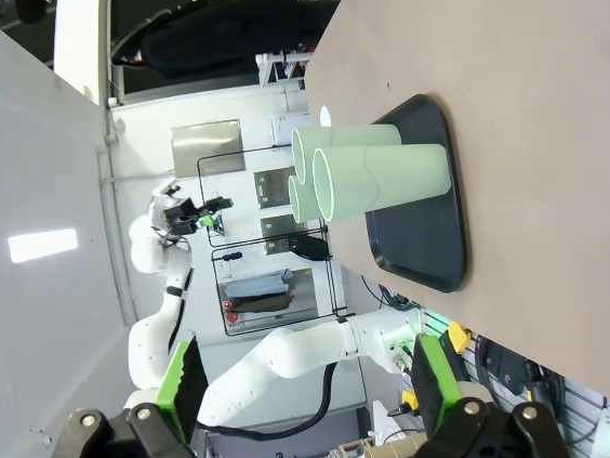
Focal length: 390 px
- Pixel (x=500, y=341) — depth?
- It's about 401 mm away.
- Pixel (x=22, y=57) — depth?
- It's about 2227 mm away.
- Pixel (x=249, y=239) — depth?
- It's about 4306 mm away.
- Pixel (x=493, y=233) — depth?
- It's about 395 mm away.
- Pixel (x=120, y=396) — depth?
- It's about 3297 mm away.
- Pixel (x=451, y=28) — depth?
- It's about 390 mm away.
